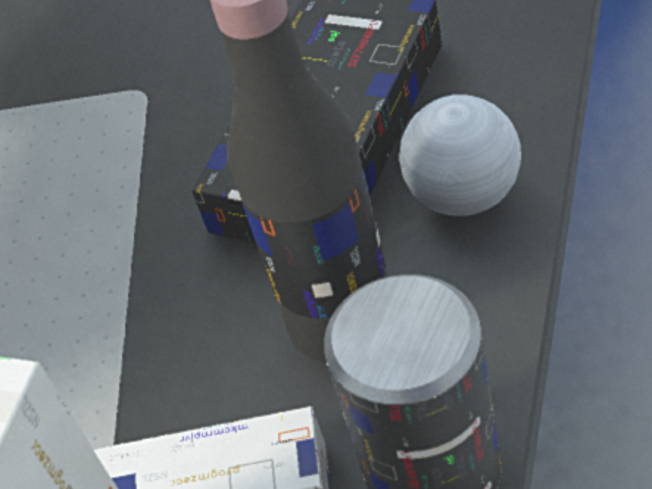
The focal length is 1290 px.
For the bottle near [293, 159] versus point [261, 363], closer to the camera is the bottle near [293, 159].
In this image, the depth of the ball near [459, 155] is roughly 679 mm.
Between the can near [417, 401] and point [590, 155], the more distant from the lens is point [590, 155].
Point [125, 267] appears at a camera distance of 749 mm.
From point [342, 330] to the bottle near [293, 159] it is 82 mm.
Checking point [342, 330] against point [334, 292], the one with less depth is point [342, 330].
